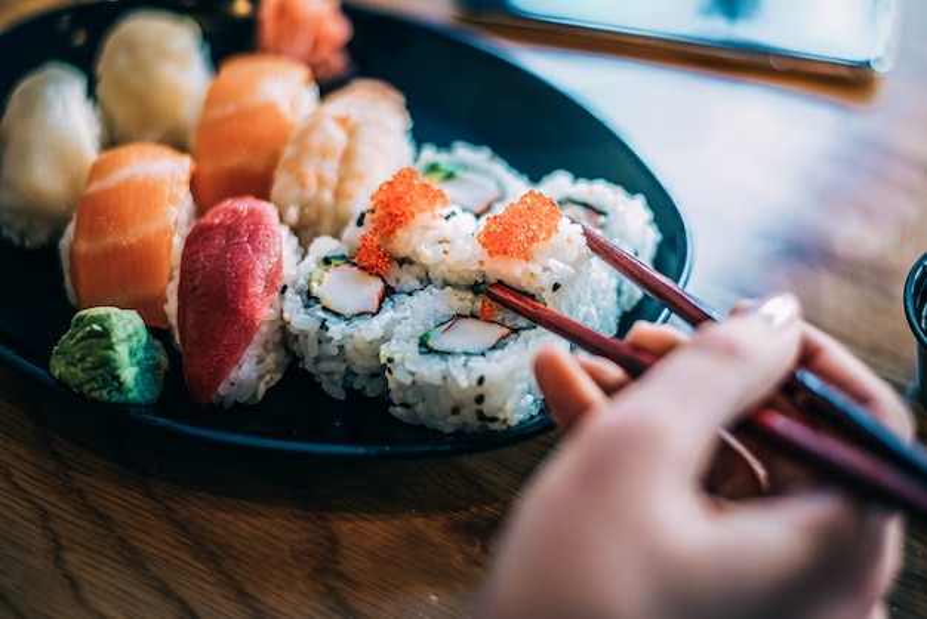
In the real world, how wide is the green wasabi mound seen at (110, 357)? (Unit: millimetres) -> approx. 29 mm
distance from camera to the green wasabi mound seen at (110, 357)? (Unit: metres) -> approx. 0.358 m
